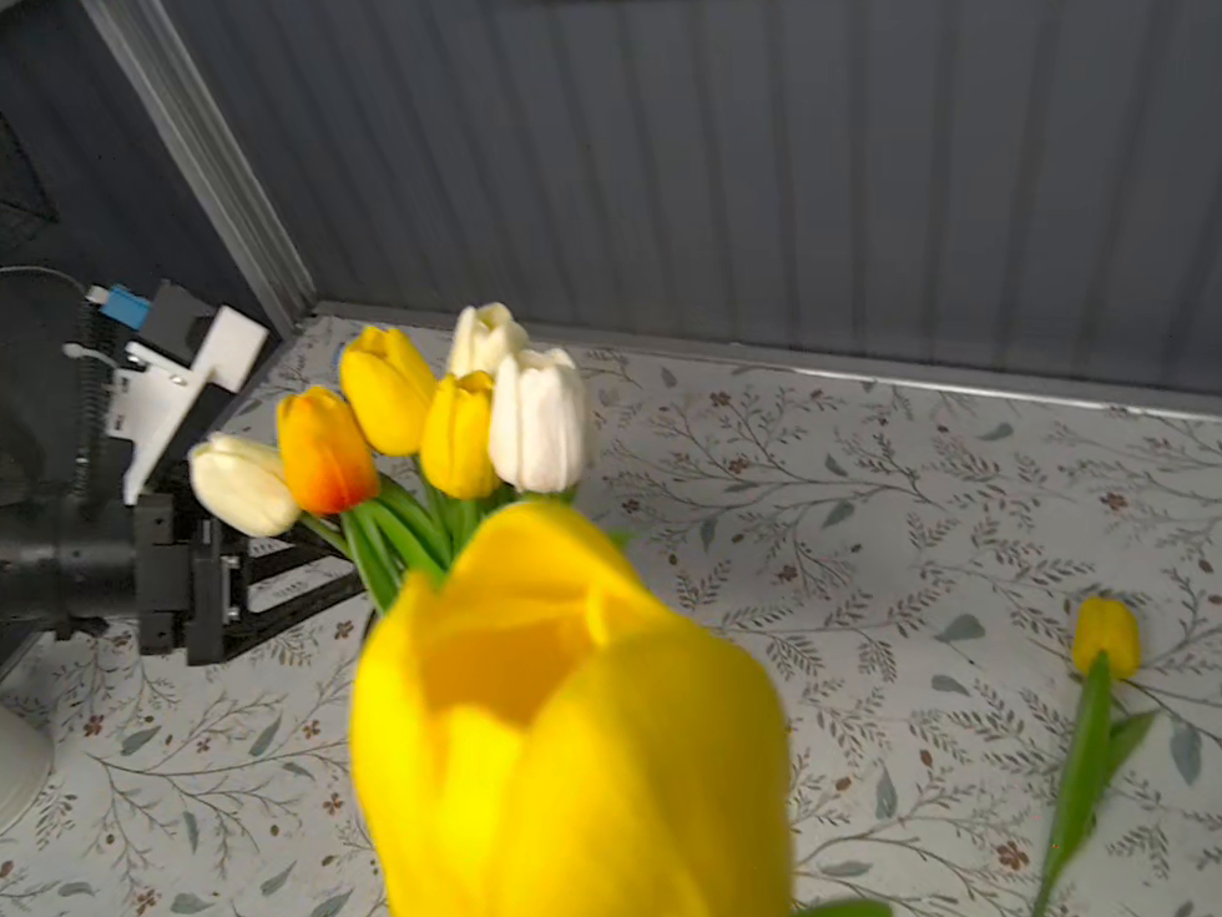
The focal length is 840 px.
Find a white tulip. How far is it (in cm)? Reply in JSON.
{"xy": [538, 391], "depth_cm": 27.0}
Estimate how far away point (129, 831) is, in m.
0.591
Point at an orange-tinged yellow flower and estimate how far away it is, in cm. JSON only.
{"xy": [329, 463], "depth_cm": 30.4}
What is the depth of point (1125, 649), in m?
0.464
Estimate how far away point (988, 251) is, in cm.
59.9
